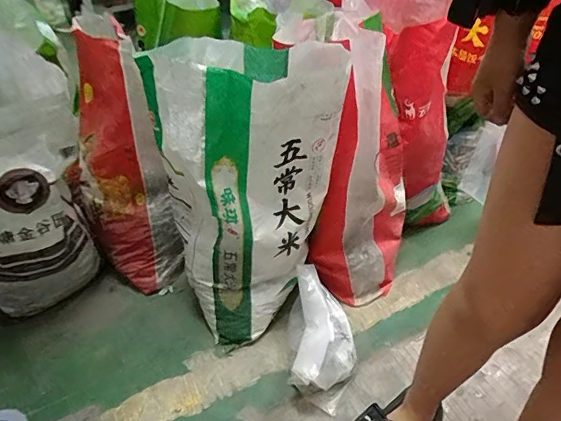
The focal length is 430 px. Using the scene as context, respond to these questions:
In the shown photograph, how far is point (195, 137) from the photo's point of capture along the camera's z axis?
73.8cm

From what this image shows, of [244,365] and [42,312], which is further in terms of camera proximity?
[42,312]

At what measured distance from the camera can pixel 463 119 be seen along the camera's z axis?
1.14 metres

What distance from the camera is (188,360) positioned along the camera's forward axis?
37.74 inches

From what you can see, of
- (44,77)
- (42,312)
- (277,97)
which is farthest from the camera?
(42,312)

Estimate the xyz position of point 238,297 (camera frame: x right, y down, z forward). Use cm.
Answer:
(-9.0, 18.8, 93.6)

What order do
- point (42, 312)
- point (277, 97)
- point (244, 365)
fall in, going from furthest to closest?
point (42, 312) → point (244, 365) → point (277, 97)

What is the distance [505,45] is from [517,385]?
0.70 metres

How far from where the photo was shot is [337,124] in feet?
2.64

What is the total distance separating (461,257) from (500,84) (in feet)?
2.50

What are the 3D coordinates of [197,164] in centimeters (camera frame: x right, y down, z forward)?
(-14.4, -7.9, 75.2)

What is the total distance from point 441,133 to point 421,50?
0.817 feet

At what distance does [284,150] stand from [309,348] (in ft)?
1.29

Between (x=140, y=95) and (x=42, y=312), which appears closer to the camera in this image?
(x=140, y=95)

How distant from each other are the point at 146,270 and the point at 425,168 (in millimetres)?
739

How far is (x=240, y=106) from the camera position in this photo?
72.4cm

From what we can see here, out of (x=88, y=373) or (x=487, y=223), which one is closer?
(x=487, y=223)

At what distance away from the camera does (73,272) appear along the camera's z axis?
1.02 m

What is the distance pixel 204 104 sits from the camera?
2.296 feet

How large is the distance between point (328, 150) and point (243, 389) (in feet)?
1.71

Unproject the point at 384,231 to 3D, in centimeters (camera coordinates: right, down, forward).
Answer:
(24.6, 4.9, 103.3)

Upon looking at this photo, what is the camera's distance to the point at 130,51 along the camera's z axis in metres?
0.82

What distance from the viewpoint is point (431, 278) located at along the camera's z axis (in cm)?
111.5
